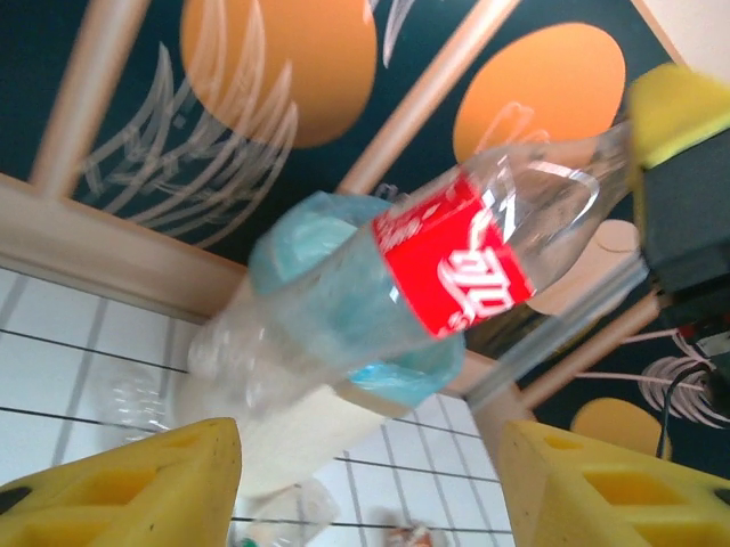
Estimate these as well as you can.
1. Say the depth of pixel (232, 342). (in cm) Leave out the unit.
48.4
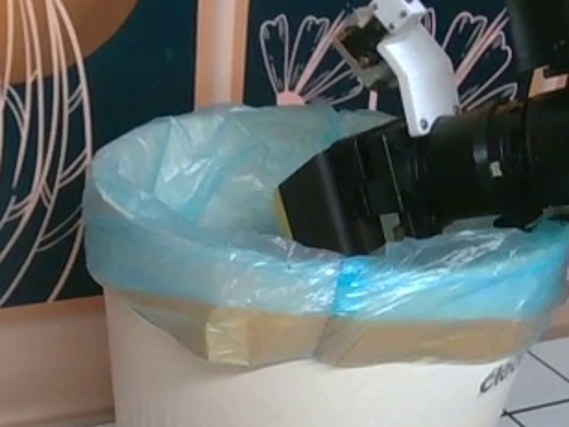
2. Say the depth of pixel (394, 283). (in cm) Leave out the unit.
30.7
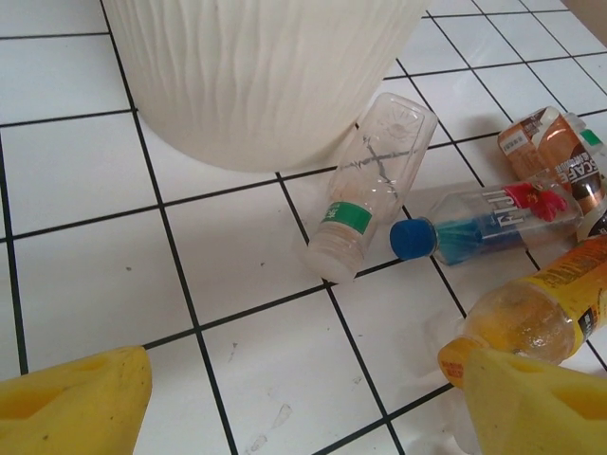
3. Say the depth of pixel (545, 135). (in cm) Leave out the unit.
34.5
